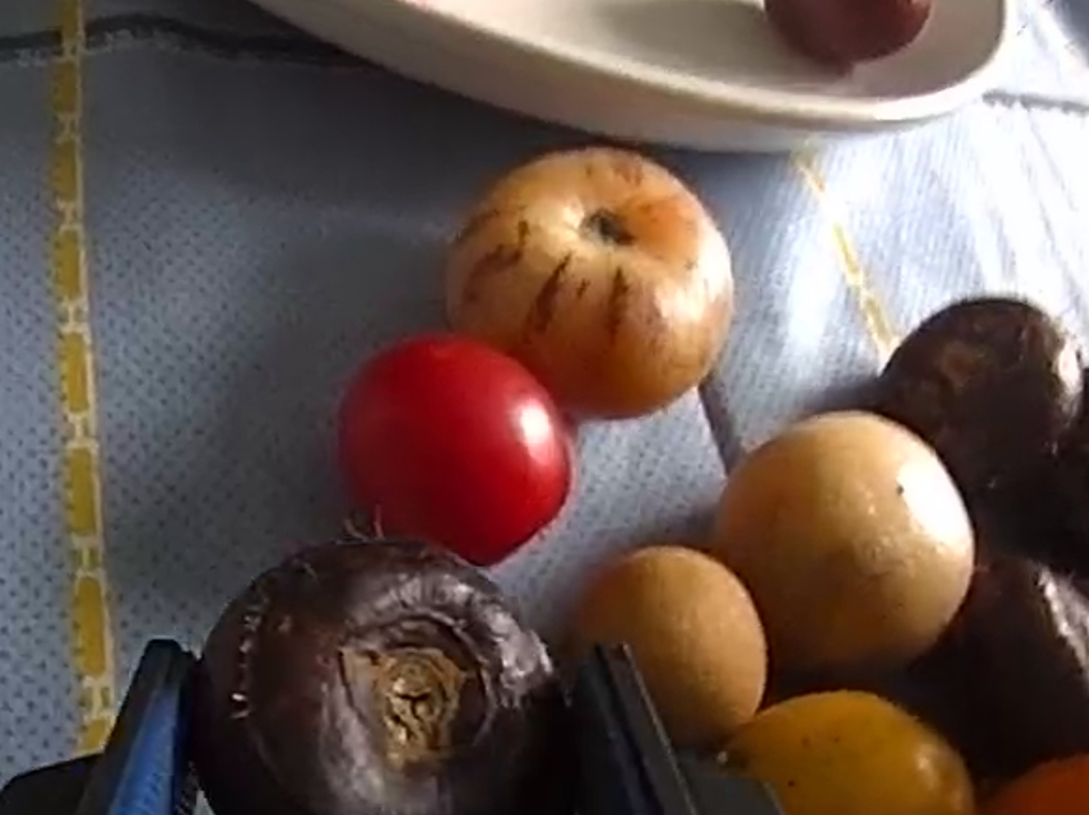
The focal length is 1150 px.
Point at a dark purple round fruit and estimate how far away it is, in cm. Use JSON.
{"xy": [373, 709], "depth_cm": 10.8}
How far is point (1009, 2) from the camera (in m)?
0.249
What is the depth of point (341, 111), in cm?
21.6
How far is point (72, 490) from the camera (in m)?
0.161
